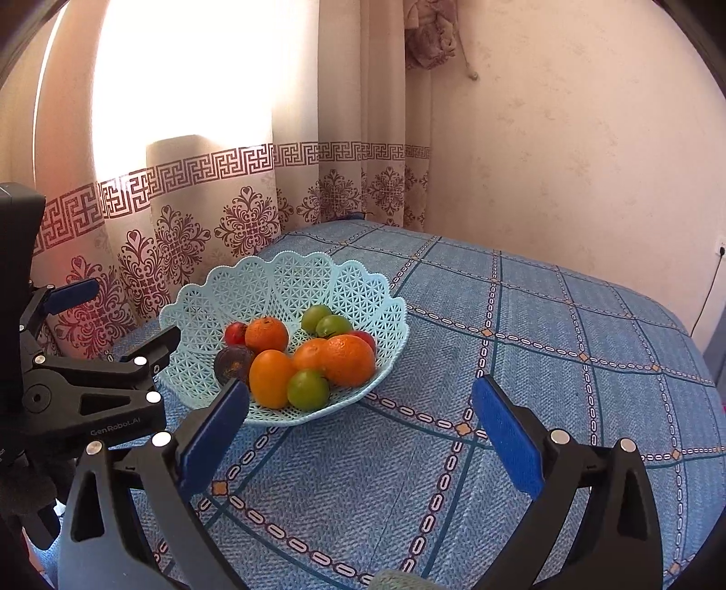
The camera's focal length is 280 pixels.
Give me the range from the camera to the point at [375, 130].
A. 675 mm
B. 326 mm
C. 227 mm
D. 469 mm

A

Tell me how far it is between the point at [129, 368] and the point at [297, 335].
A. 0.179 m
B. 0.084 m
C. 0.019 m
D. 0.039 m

A

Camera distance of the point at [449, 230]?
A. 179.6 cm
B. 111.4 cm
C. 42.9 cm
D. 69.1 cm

B

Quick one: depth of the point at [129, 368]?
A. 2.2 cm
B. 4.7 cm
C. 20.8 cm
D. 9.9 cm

D

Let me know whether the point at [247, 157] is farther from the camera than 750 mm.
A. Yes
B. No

B

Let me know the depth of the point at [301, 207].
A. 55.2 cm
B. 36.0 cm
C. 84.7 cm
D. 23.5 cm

A

